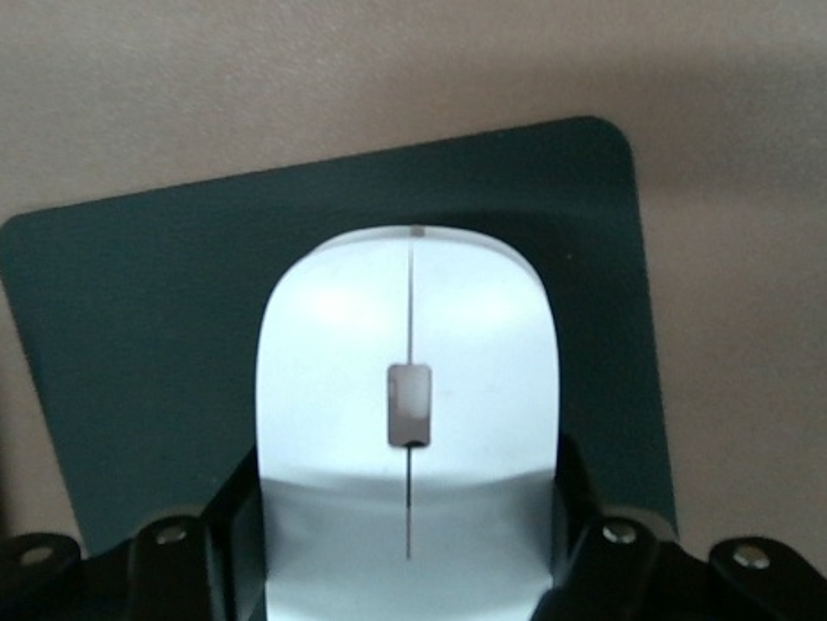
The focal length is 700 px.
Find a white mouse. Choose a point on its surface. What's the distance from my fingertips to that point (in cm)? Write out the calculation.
Where the fingertips would meet: pixel (414, 491), depth ≈ 16.4 cm
White mouse: pixel (410, 382), depth ≈ 12.8 cm
Forward = object depth − fingertip depth = 12.8 − 16.4 = -3.6 cm
Right of the fingertips ≈ 0.2 cm
Down from the fingertips ≈ -3.4 cm
Distance = √(forward² + right² + down²) = √((-3.6)² + 0.2² + (-3.4)²) = 5.0 cm
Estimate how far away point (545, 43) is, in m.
0.16
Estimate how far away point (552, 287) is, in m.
0.17
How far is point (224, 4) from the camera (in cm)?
15.9
